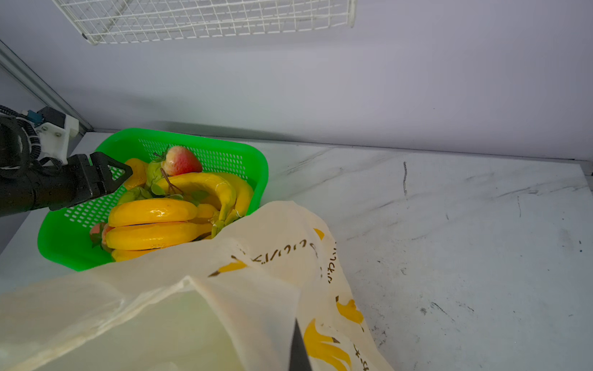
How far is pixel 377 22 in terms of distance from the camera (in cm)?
34.3

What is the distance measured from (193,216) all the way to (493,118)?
20.29 inches

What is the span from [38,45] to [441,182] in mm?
840

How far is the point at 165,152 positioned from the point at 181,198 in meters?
0.094

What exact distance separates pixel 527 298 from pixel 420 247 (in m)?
0.141

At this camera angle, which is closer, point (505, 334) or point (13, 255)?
point (505, 334)

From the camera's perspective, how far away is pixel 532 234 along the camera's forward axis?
405 mm

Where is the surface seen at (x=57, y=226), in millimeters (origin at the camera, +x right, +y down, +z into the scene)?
(-432, 69, 403)

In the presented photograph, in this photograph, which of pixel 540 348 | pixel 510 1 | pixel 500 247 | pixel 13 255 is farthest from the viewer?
pixel 13 255

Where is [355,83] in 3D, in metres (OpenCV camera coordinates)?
(0.096, -0.160, 0.423)

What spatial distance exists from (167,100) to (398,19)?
469mm

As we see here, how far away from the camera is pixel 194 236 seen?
0.362 metres

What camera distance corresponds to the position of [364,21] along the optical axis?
34.4 centimetres

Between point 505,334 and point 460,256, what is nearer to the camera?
point 505,334

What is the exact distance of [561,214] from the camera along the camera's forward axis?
417 millimetres

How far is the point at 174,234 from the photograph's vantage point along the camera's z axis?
13.37 inches

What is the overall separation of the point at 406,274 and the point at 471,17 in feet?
1.098

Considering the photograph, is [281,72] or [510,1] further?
[281,72]

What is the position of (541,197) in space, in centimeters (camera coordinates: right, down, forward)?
(40.1, 1.9, 43.3)

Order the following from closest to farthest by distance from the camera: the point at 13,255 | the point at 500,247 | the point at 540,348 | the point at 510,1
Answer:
the point at 510,1 → the point at 540,348 → the point at 500,247 → the point at 13,255

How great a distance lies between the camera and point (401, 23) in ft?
1.119

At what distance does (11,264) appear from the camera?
0.468 m

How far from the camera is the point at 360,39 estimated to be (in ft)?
1.195
